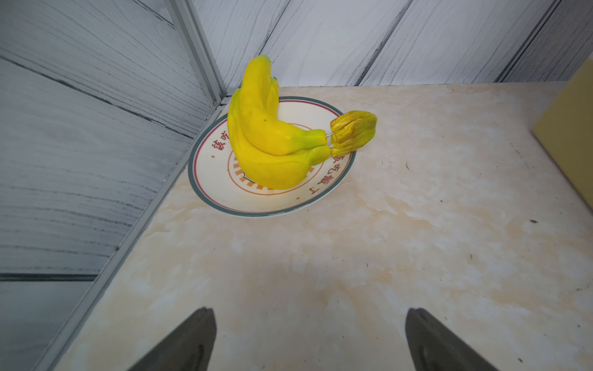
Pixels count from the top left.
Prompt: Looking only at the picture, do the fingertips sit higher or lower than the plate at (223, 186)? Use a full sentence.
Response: The fingertips are lower in the picture.

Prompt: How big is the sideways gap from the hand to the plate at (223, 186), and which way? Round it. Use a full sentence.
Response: The arm's lateral step to align the jaws with the plate at (223, 186) is 3in left.

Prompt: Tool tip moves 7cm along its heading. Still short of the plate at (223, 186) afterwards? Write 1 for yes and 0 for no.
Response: 1

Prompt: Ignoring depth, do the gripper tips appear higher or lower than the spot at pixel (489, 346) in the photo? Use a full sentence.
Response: In the photo, the gripper tips appear higher than the spot at pixel (489, 346).

